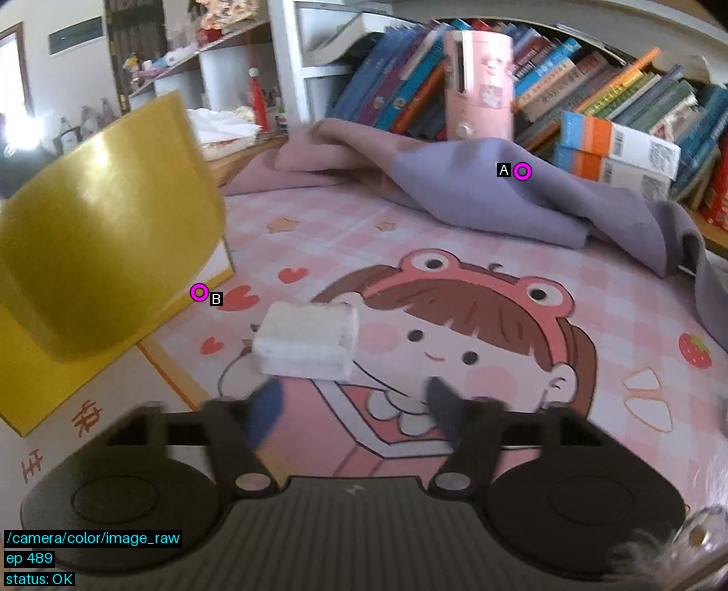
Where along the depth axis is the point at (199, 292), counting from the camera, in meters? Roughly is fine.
0.26 m

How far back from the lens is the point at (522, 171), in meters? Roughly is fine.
0.27 m

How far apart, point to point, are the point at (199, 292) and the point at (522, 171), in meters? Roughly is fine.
0.31 m

